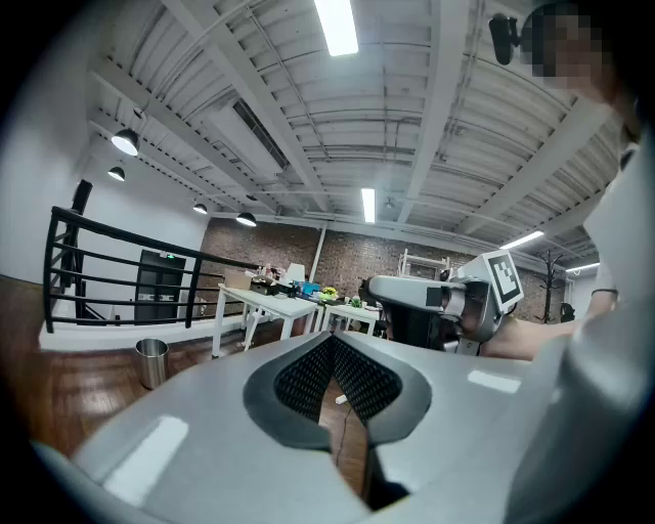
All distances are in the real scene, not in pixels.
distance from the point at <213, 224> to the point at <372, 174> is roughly 6.70 meters
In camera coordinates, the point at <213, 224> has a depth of 5.86 meters.
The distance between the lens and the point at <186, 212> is 4.73 meters.
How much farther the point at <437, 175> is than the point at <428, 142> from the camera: 0.82 meters.
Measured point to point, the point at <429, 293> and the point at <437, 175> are 2.94 meters apart.
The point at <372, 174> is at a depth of 2.58 meters.
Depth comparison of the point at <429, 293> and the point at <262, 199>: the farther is the point at <262, 199>.
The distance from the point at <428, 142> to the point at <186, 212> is 7.48 meters.
